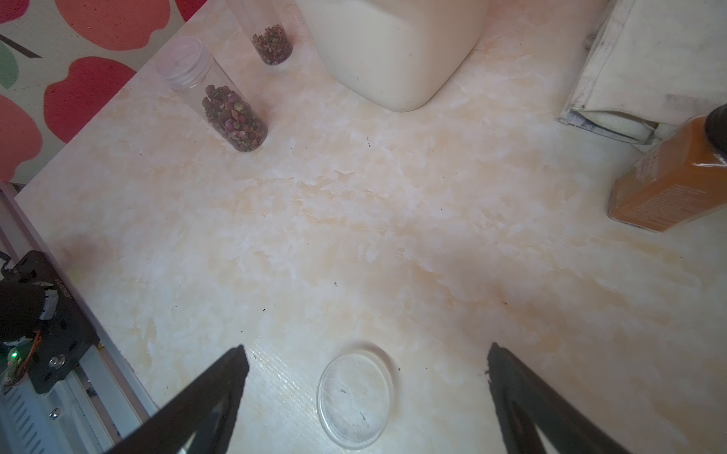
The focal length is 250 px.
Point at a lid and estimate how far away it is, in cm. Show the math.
Pixel: (355, 400)
Opposite edges: (317, 389), (391, 408)
Size in pixels = √((391 - 317)² + (408 - 389)²) = 76 px
True size ≈ 6.7 cm
Depth = focal length × true size / size in pixels = 250 × 6.7 / 76 = 22.0 cm
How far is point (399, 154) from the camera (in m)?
0.303
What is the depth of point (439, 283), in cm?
24.3
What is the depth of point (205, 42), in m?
0.484
